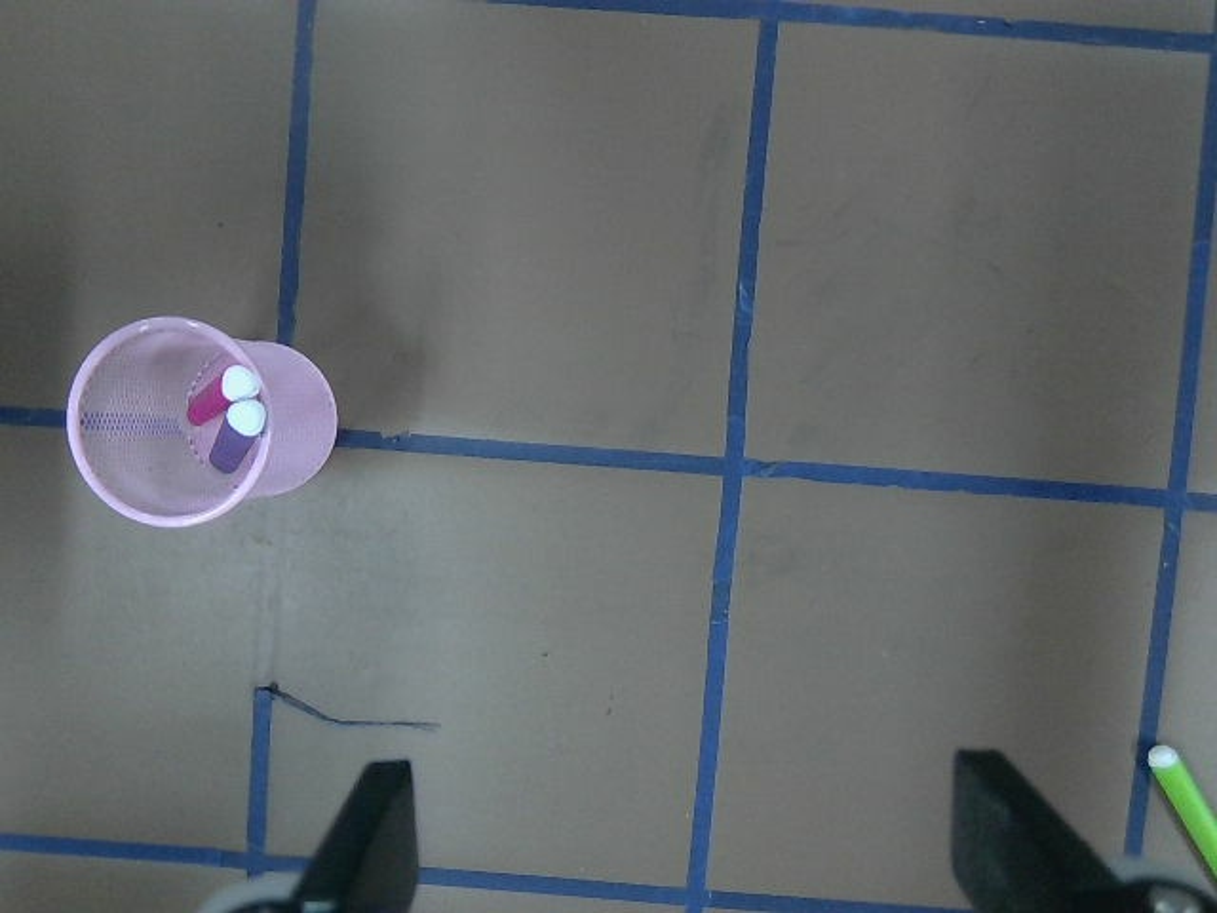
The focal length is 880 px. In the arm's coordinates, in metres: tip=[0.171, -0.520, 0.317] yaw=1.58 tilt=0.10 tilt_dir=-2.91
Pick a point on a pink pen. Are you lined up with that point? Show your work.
Pink pen: at (238, 385)
Where the gripper would land: (651, 567)
Gap right in the picture ~ -0.169 m
Gap up in the picture ~ 0.093 m
Picture right, in the arm's axes = (cos(yaw), sin(yaw)) = (cos(1.58), sin(1.58)) = (-0.009, 1.000)
Picture up, in the arm's axes = (-sin(yaw), cos(yaw)) = (-1.000, -0.009)
Move = gap right * picture right + gap up * picture up = -0.169 * (-0.009, 1.000) + 0.093 * (-1.000, -0.009) = (-0.091, -0.170) m
Target = tip + move = (0.171, -0.520) + (-0.091, -0.170) = (0.080, -0.690) m
Length of the move = sqrt((-0.091)**2 + (-0.170)**2) = 0.193 m
Lined up (within 0.02 m)? 0.193 >= 0.02, so no
